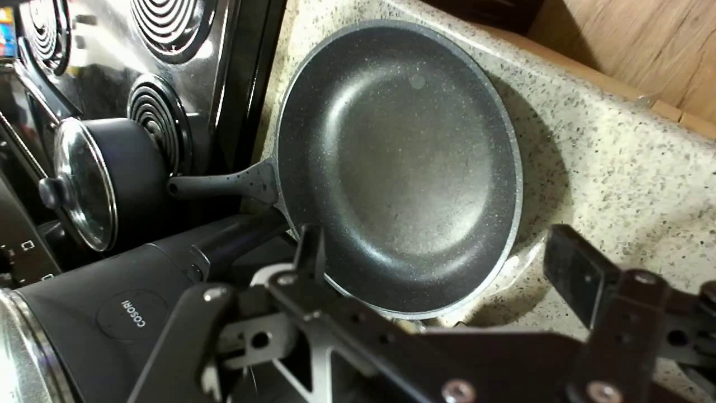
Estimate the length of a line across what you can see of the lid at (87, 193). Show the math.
Real span ≈ 18.5 cm
Endpoints: (70, 118), (100, 251)
Span in the image = √((100 − 70)² + (251 − 118)²) = 136 px
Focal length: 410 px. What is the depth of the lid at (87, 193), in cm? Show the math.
Depth = focal length × real span / span in the image = 410 × 18.5 / 136 = 55.8 cm
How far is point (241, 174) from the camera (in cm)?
48.3
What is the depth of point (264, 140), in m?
0.547
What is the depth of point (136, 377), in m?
0.341
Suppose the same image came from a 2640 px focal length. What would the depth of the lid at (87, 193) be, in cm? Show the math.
Depth = focal length × real span / span in the image = 2640 × 18.5 / 136 = 359.1 cm
